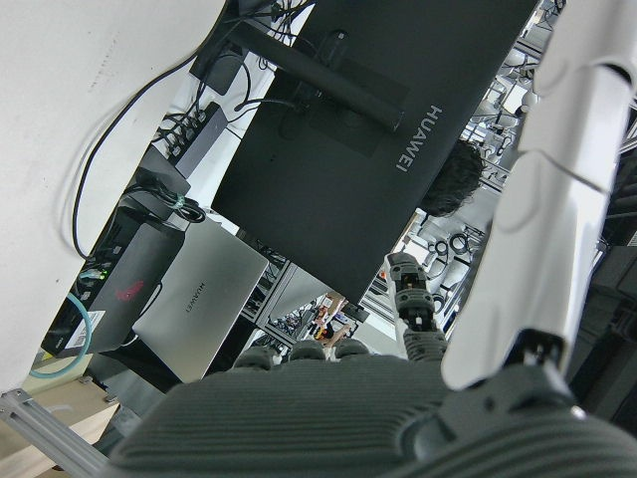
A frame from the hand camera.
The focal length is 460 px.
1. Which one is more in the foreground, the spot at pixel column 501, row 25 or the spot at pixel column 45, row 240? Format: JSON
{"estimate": "spot at pixel column 45, row 240"}
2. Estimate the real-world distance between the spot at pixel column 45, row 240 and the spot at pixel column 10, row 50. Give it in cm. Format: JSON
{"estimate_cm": 23.0}
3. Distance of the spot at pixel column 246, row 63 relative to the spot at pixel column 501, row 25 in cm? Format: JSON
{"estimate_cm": 44.3}
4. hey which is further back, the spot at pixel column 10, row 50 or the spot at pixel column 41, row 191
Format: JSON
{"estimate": "spot at pixel column 41, row 191"}
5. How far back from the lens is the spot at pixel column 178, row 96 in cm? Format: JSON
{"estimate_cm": 74.6}
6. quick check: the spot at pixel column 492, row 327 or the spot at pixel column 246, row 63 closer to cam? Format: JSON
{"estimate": "spot at pixel column 492, row 327"}
